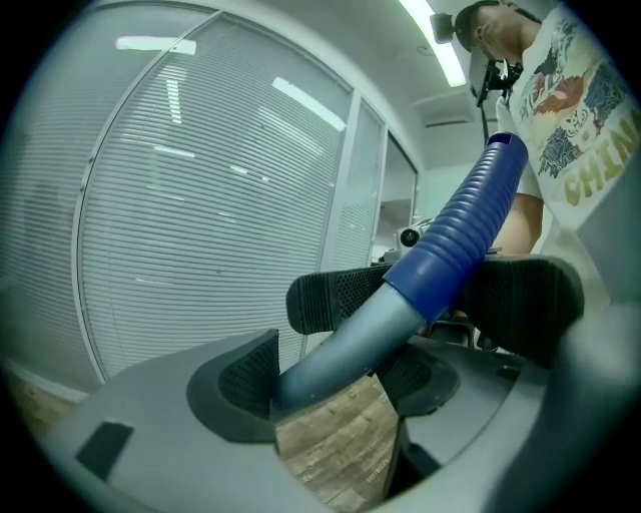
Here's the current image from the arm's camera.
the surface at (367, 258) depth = 128cm
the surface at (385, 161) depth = 126cm
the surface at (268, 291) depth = 77cm
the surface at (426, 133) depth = 205cm
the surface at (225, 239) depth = 60cm
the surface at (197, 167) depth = 47cm
